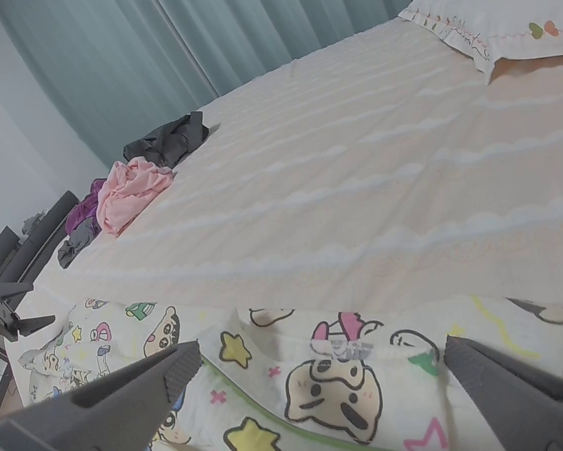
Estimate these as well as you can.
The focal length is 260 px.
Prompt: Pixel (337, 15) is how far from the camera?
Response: 1.096 metres

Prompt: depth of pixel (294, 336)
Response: 0.151 metres

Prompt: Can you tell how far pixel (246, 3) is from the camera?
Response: 1.146 metres

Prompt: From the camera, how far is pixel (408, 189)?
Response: 0.191 metres

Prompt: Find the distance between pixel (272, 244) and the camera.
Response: 0.237 metres

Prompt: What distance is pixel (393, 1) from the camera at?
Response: 0.985 metres

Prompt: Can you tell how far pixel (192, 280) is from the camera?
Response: 0.267 metres

